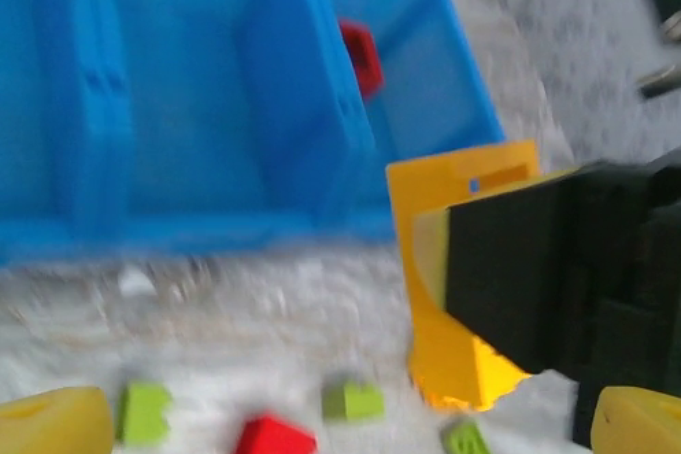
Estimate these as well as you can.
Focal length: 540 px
Ignore everything else; how wide is the lime green brick near x=147, y=399?
Answer: That'd be about 23 mm.
The blue bin near x=104, y=77 to the lime green brick near x=147, y=399, how far?
Answer: About 173 mm, straight-line.
